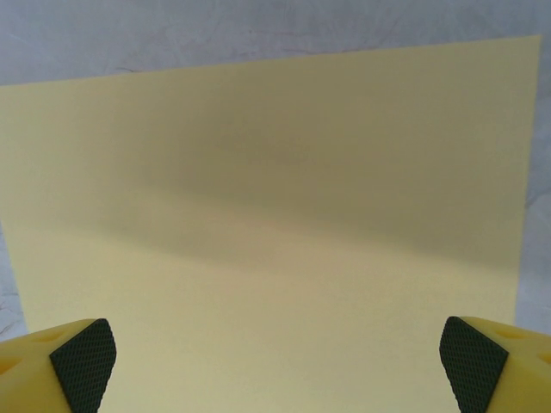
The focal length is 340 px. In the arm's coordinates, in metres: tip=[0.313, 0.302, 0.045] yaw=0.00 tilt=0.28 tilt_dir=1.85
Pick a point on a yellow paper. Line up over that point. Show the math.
Yellow paper: pixel (276, 225)
Going straight down, the gripper lands at: (283, 285)
Gap right in the picture ≈ -0.002 m
Gap up in the picture ≈ 0.023 m
Picture right, in the arm's axes = (cos(yaw), sin(yaw)) = (cos(0.00), sin(0.00)) = (1.000, 0.000)
Picture up, in the arm's axes = (-sin(yaw), cos(yaw)) = (0.000, 1.000)
Move = gap right × picture right + gap up × picture up = -0.002 × (1.000, 0.000) + 0.023 × (0.000, 1.000) = (-0.002, 0.023) m
New position = tip + move = (0.313, 0.302) + (-0.002, 0.023) = (0.311, 0.325) m
Length of the move = √((-0.002)² + 0.023²) = 0.023 m
Lined up to begin with (within 0.02 m)? 0.023 ≥ 0.02, so no
